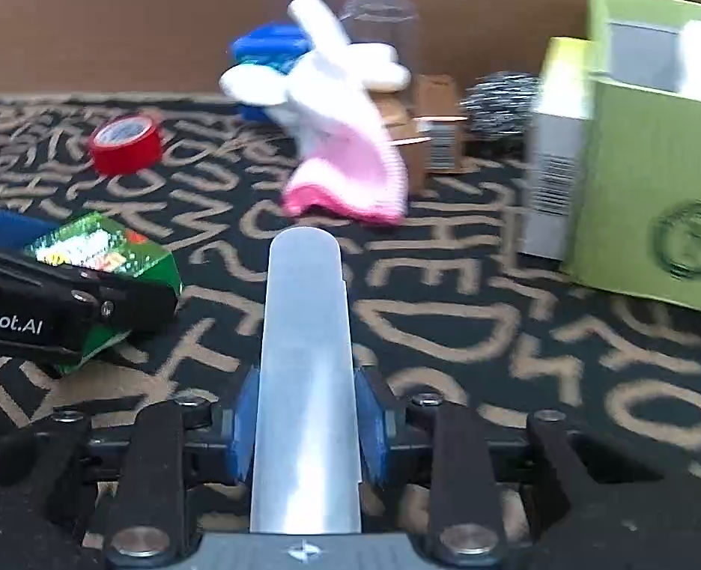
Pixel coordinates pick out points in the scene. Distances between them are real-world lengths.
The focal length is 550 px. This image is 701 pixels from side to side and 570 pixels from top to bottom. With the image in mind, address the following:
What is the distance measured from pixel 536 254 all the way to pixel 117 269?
0.168m

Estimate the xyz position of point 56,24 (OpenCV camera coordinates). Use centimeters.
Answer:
(-25.7, -22.8, 40.6)

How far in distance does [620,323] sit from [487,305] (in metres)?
0.053

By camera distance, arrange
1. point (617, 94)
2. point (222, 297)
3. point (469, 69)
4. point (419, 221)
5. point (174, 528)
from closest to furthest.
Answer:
point (174, 528)
point (617, 94)
point (222, 297)
point (419, 221)
point (469, 69)

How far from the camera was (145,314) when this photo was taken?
0.605ft

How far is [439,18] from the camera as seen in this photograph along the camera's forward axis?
0.328m

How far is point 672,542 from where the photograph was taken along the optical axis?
53 millimetres

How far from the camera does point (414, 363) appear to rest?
0.189m

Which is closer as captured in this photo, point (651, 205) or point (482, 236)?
point (651, 205)

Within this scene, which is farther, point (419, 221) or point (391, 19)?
point (391, 19)

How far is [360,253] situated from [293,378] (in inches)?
4.37

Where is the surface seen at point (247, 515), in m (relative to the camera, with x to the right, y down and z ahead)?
(-0.028, 0.065, 0.146)

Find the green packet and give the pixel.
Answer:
(102, 261)

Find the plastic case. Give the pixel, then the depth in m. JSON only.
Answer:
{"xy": [306, 374], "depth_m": 0.134}

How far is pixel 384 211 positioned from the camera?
24.4 centimetres

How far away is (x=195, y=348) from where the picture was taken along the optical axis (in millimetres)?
198

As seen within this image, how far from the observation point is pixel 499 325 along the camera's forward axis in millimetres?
200

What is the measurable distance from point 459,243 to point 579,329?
0.067m

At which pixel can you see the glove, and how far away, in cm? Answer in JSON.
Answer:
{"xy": [341, 141], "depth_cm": 25.9}

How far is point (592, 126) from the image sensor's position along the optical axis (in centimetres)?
17.2
